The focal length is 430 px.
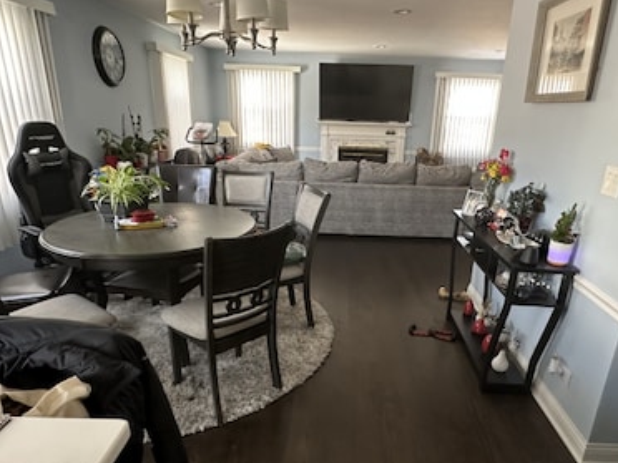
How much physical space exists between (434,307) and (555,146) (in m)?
1.51

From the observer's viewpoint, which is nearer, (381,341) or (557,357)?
(557,357)

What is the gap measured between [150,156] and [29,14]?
1.61m

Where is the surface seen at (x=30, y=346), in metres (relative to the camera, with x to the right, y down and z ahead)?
(-0.60, 0.26, 0.97)

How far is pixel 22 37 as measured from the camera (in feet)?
11.2

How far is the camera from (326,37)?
235 inches

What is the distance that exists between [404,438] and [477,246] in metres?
1.16

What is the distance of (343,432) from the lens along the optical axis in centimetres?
191

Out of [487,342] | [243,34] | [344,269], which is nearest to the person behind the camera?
[487,342]

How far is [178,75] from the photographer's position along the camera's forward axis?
6.45 metres

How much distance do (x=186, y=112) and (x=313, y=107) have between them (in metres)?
2.37

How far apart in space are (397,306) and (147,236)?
1.86 m

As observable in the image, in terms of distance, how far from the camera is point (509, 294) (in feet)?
6.22

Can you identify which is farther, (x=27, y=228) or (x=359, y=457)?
(x=27, y=228)

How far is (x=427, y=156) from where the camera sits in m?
7.26

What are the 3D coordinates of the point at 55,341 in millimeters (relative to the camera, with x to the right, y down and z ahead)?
(-546, 245, 967)

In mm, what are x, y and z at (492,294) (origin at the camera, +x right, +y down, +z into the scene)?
(1251, 433, 2741)

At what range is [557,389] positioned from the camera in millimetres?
1939

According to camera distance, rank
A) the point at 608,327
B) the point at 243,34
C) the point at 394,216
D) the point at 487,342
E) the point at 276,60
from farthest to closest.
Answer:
the point at 276,60, the point at 394,216, the point at 243,34, the point at 487,342, the point at 608,327

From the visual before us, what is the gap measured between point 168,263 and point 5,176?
1970 millimetres

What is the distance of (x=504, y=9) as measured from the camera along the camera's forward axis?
386 centimetres

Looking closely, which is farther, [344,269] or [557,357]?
[344,269]

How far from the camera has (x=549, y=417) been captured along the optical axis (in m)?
1.96
